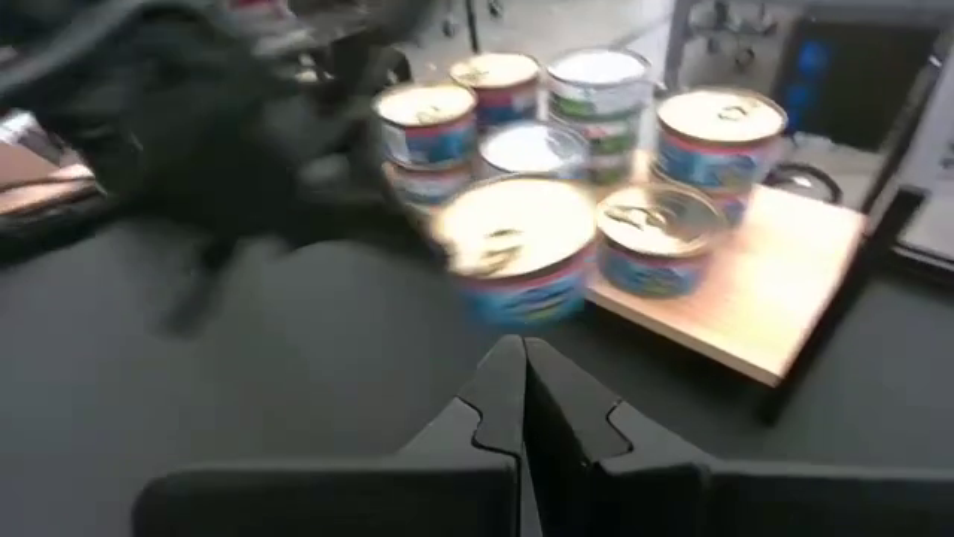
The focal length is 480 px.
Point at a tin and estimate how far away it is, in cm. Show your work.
Location: (661, 223)
Edges: (661, 182), (661, 297)
Size in the image = 297 - 182 = 115 px
True size ~ 8.5 cm
Distance from the camera = focal length * true size / size in the image = 480 * 8.5 / 115 = 35.5 cm
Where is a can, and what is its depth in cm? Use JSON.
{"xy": [425, 111], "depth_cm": 40.2}
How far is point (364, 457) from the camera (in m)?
0.318
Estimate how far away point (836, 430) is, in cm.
30.0
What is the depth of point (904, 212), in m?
0.189
